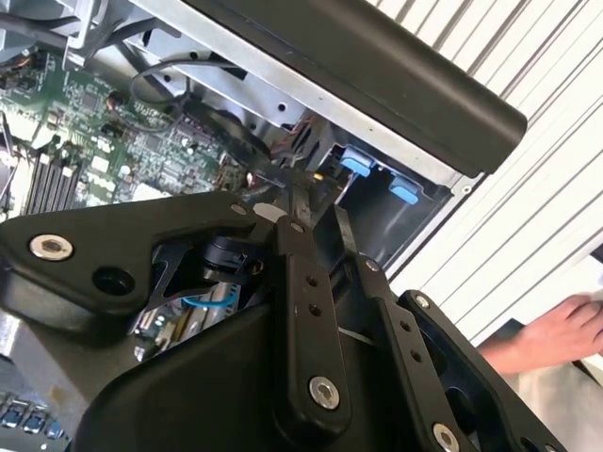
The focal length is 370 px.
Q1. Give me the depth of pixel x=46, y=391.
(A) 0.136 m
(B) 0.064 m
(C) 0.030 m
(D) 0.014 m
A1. B

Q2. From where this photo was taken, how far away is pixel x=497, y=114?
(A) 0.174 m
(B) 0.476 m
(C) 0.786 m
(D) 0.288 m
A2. A

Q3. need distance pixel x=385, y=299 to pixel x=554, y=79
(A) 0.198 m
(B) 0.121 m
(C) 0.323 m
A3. C

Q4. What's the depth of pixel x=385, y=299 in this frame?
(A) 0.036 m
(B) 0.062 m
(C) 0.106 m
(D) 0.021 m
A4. C

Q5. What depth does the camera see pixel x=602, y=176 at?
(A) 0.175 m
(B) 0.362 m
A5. B

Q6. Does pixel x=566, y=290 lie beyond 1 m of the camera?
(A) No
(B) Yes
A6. A

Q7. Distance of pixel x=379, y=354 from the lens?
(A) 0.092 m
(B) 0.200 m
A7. A

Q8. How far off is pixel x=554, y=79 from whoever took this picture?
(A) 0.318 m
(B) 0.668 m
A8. A

